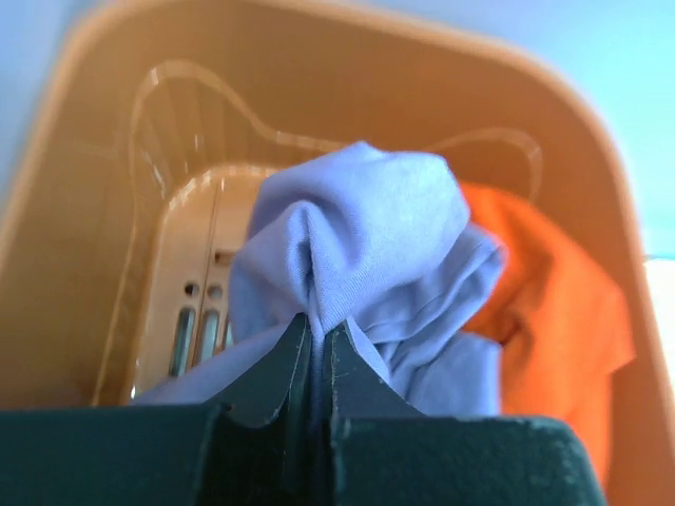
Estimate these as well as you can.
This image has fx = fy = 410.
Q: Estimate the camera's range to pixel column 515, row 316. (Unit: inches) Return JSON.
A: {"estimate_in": 7.2}
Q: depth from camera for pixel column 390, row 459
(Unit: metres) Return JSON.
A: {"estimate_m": 0.031}
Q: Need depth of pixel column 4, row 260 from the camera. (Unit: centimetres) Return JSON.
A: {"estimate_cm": 13.7}
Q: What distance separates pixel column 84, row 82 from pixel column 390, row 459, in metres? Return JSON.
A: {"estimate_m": 0.198}
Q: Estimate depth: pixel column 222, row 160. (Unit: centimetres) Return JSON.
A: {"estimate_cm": 30.6}
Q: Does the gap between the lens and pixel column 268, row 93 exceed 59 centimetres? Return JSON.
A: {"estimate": false}
